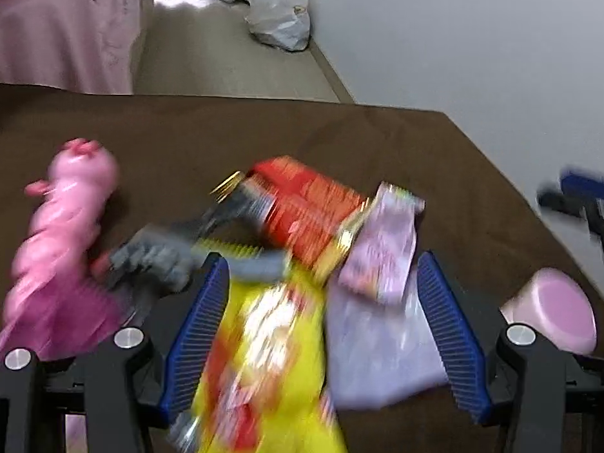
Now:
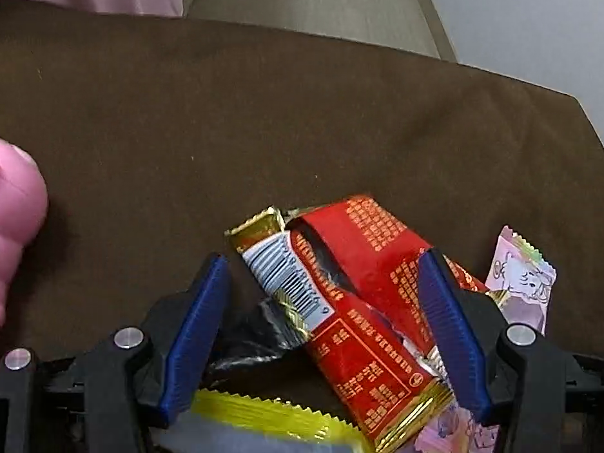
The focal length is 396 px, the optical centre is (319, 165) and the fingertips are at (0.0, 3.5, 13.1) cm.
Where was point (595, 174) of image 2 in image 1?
[460, 154]
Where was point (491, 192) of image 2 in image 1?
[369, 168]
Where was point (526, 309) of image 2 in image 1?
[397, 215]
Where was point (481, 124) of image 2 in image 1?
[359, 136]
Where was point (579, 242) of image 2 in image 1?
[450, 192]
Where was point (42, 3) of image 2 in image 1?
[58, 89]
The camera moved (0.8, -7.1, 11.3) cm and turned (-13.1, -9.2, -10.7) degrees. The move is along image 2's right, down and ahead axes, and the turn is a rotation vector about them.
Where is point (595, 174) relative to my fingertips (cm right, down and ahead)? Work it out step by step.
Match in image 1: (460, 154)
Lens distortion: significant, but it mostly cancels in the depth
Without the rotation = (460, 154) rotated by (13.1, 9.2, 10.7) degrees = (550, 93)
Shift in y = 93 - 174 = -81 px
Pixels from centre = 93 - 165 = -72 px
Depth = (focal length × move down - pixels from centre × move ahead) / shift = (396 × (-7.1) - (-72) × 11.3) / (-81) = (-2811.6 - (-813.6)) / (-81) = -1998 / (-81) = 24.7 cm
Right of the camera ≈ 20.9 cm
Down from the camera ≈ 0.7 cm
Offset = (right, down, depth) - fingertips = (20.9, 0.7, 24.7) - (0.0, 3.5, 13.1) = (20.9, -2.8, 11.6) cm
Would closing now pinch that exact spot? no
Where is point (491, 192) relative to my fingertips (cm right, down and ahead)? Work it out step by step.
Match in image 1: (369, 168)
Lens distortion: significant, but it mostly cancels in the depth
Without the rotation = (369, 168) rotated by (13.1, 9.2, 10.7) degrees = (445, 91)
Shift in y = 91 - 192 = -101 px
Pixels from centre = 91 - 165 = -74 px
Depth = (focal length × move down - pixels from centre × move ahead) / shift = (396 × (-7.1) - (-74) × 11.3) / (-101) = (-2811.6 - (-836.2)) / (-101) = -1975.4 / (-101) = 19.6 cm
Right of the camera ≈ 9.1 cm
Down from the camera ≈ 1.4 cm
Offset = (right, down, depth) - fingertips = (9.1, 1.4, 19.6) - (0.0, 3.5, 13.1) = (9.1, -2.1, 6.5) cm
Would closing now pinch that exact spot? no
